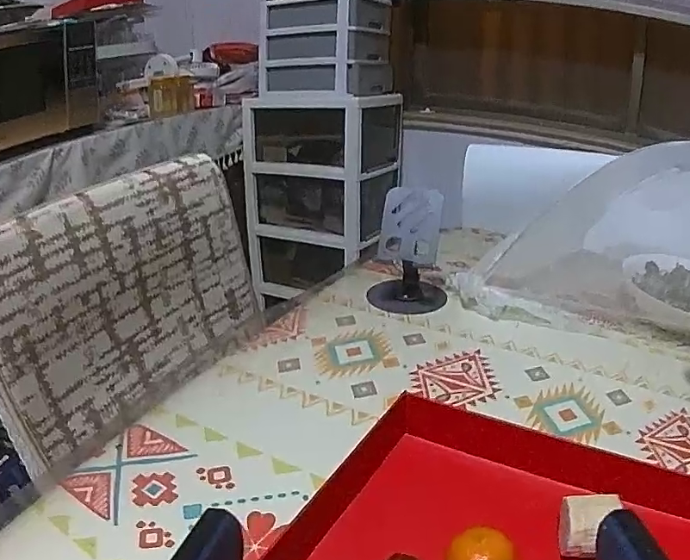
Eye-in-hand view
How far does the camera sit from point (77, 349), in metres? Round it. 0.52 m
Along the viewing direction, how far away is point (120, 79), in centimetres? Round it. 138 cm
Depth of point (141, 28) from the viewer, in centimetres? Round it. 162 cm
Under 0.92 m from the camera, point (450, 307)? yes
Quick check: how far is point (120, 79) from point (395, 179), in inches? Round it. 35 in
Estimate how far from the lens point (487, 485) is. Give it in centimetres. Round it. 29 cm
